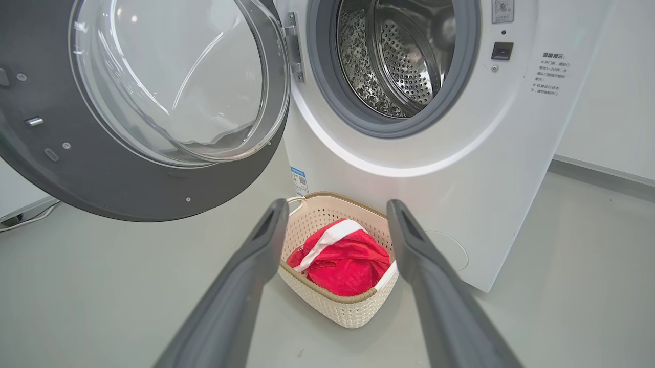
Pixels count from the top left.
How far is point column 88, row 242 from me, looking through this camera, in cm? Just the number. 77.3
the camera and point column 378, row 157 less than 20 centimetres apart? No.
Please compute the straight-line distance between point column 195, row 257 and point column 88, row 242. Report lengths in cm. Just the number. 41.5
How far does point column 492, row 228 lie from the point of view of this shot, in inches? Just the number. 16.4
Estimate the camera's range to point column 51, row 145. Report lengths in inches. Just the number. 9.7
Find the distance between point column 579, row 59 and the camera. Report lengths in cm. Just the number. 25.2
